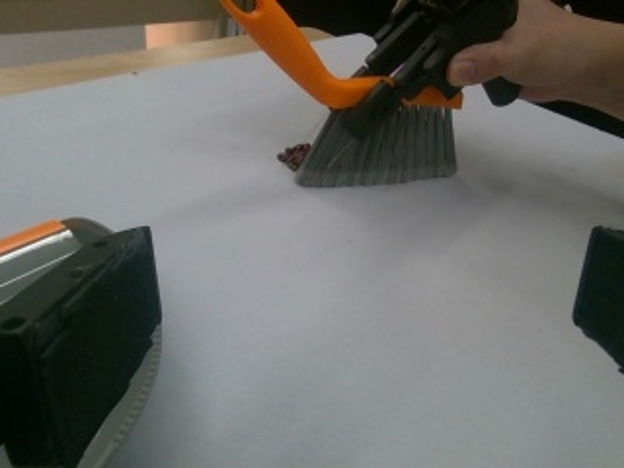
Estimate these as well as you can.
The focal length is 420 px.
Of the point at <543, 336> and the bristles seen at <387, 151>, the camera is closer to the point at <543, 336>.
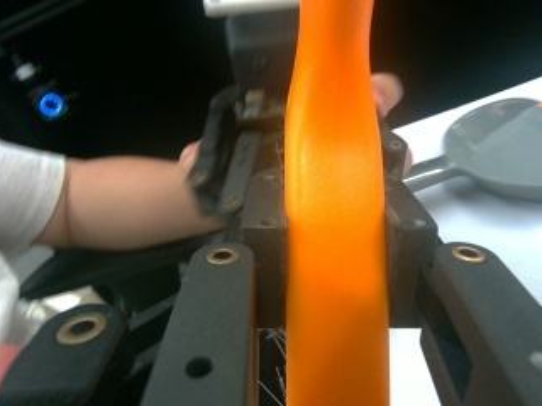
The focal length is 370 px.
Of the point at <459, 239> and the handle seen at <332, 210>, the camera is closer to the handle seen at <332, 210>.
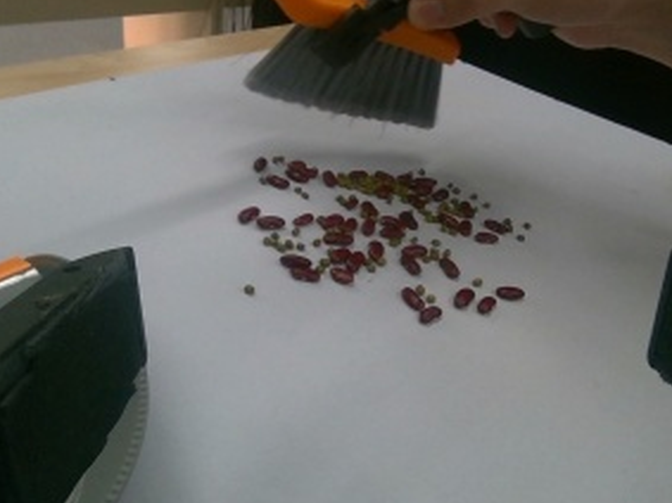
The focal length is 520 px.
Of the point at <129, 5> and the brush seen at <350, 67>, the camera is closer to the brush seen at <350, 67>.
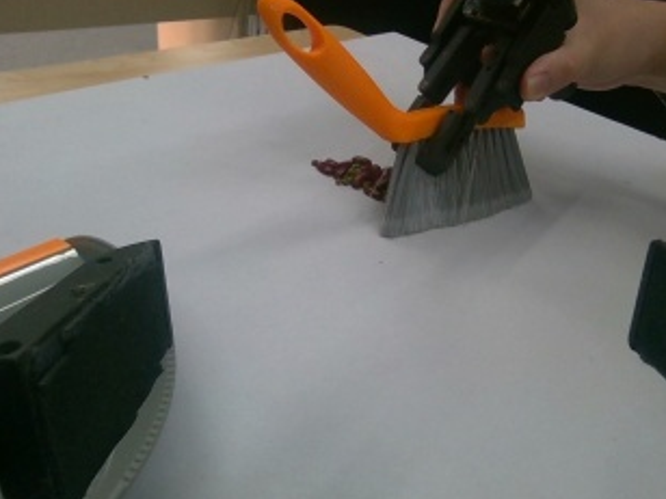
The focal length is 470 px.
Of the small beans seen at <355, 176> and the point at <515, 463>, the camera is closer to the point at <515, 463>.
